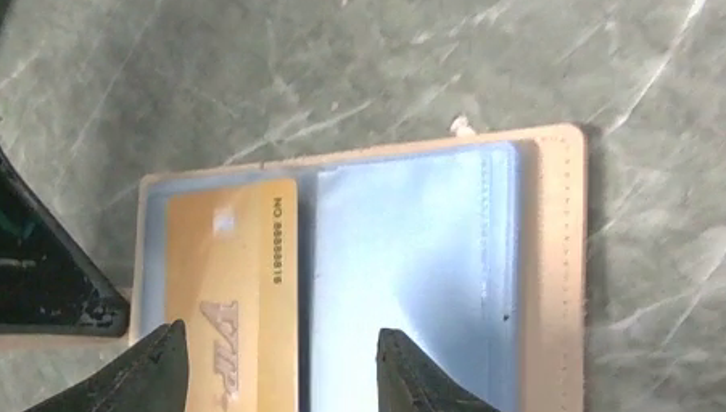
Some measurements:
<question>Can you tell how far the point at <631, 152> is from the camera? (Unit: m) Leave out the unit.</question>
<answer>0.163</answer>
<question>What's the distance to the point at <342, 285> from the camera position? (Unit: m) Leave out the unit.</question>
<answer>0.191</answer>
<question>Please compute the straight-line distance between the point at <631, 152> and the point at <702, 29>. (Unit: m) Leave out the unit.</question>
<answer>0.029</answer>
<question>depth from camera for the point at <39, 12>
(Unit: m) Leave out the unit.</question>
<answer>0.319</answer>
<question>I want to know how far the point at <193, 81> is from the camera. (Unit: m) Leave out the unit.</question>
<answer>0.251</answer>
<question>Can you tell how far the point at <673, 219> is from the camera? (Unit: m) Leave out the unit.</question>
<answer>0.157</answer>
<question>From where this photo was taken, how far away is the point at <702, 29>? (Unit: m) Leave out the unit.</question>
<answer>0.159</answer>
